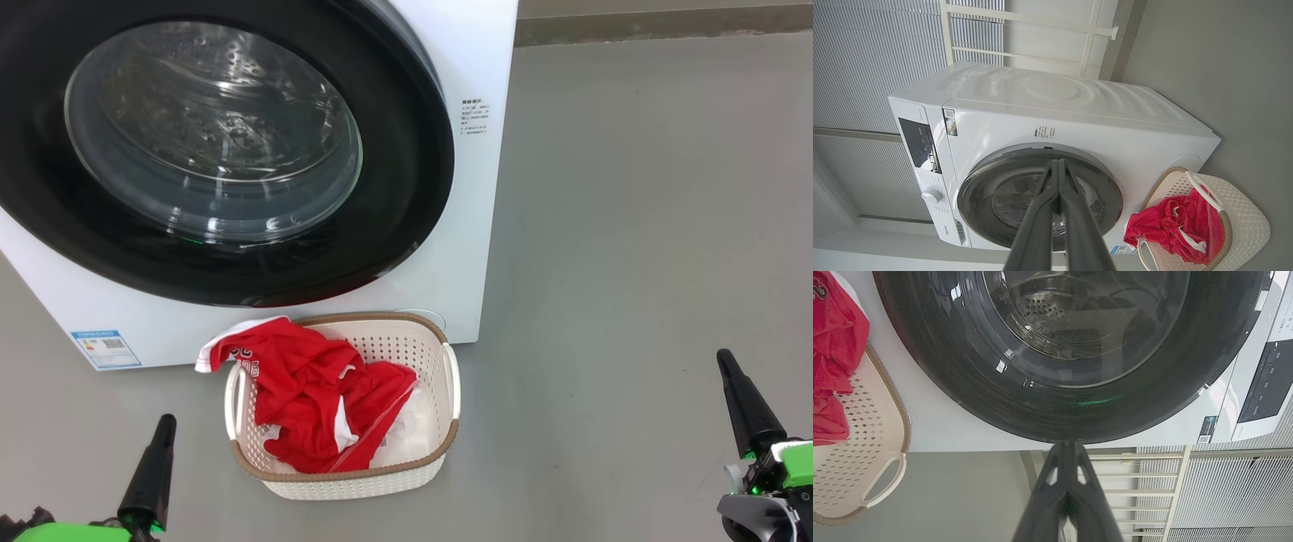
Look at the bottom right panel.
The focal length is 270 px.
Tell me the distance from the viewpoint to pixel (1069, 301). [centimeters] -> I'd estimate 39 centimeters.
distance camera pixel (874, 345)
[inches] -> It's 17 inches away.
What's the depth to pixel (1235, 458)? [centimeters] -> 166 centimeters.
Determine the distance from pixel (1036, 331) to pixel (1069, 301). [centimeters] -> ~7 centimeters
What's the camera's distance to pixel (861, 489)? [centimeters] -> I'd estimate 40 centimeters.
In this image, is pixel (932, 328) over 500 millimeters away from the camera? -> no
